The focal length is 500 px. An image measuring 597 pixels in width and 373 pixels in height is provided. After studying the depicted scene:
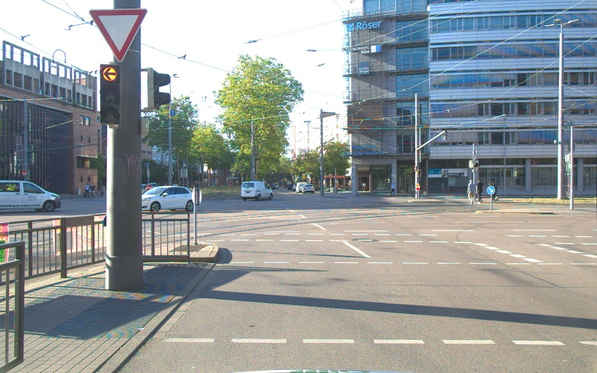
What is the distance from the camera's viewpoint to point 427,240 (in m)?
14.1

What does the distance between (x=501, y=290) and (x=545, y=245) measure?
21.9 ft

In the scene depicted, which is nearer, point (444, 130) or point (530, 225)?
point (530, 225)

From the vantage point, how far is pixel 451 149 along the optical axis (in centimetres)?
6005

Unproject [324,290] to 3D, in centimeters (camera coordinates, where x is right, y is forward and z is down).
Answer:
(32, 743, 151)

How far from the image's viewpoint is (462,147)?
5987cm

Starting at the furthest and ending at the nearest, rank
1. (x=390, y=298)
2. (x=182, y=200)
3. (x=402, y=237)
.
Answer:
1. (x=182, y=200)
2. (x=402, y=237)
3. (x=390, y=298)

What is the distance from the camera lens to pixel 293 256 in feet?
35.9

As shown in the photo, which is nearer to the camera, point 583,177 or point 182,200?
point 182,200

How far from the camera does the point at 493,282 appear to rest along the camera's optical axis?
8.09 metres

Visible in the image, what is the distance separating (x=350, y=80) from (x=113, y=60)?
5819 cm

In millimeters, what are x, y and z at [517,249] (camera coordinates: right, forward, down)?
(5327, 12463, 1555)

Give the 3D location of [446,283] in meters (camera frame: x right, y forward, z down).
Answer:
(2.27, 7.96, 1.52)

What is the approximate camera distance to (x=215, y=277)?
8.56 m

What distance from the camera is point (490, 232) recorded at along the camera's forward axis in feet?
53.4

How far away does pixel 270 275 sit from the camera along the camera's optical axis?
866 centimetres

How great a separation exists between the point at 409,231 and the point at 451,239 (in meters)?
2.36

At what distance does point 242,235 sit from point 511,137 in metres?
51.7

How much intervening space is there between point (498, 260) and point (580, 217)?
47.3 feet

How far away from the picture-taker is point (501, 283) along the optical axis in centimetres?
809

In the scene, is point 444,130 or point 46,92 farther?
point 46,92

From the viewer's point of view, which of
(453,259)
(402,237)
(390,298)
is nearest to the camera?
(390,298)

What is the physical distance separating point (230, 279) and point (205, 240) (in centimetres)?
633
